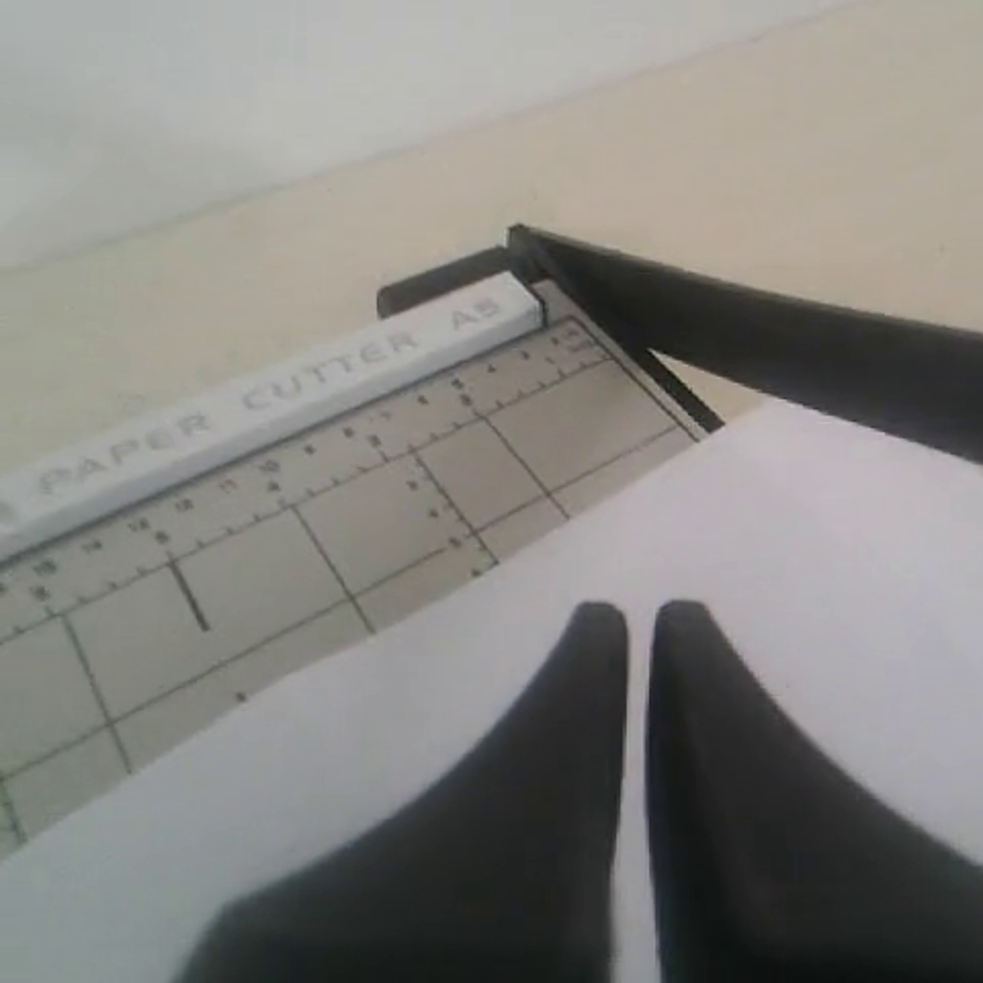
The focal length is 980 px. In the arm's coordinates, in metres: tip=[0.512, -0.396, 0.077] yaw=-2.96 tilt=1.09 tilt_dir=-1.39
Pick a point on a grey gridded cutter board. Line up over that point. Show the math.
Grey gridded cutter board: pixel (152, 619)
Spot straight below the gripper: (621, 883)
Error right in the picture ≈ -0.099 m
Error up in the picture ≈ 0.052 m
Picture right, in the arm's axes = (cos(yaw), sin(yaw)) = (cos(-2.96), sin(-2.96)) = (-0.984, -0.181)
Picture up, in the arm's axes = (-sin(yaw), cos(yaw)) = (0.181, -0.984)
Move = error right × picture right + error up × picture up = -0.099 × (-0.984, -0.181) + 0.052 × (0.181, -0.984) = (0.107, -0.033) m
Goal = tip + move = (0.512, -0.396) + (0.107, -0.033) = (0.619, -0.429) m
Length of the move = √(0.107² + (-0.033)²) = 0.112 m
Lined up to begin with (within 0.02 m)? 0.112 ≥ 0.02, so no
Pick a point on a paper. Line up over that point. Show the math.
Paper: pixel (938, 635)
Spot straight below the gripper: (621, 883)
Error right in the picture ≈ 0.066 m
Error up in the picture ≈ 0.052 m
Picture right, in the arm's axes = (cos(yaw), sin(yaw)) = (cos(-2.96), sin(-2.96)) = (-0.984, -0.181)
Picture up, in the arm's axes = (-sin(yaw), cos(yaw)) = (0.181, -0.984)
Move = error right × picture right + error up × picture up = 0.066 × (-0.984, -0.181) + 0.052 × (0.181, -0.984) = (-0.056, -0.063) m
Goal = tip + move = (0.512, -0.396) + (-0.056, -0.063) = (0.456, -0.459) m
Length of the move = √((-0.056)² + (-0.063)²) = 0.084 m
Lined up to begin with (within 0.02 m)? 0.084 ≥ 0.02, so no
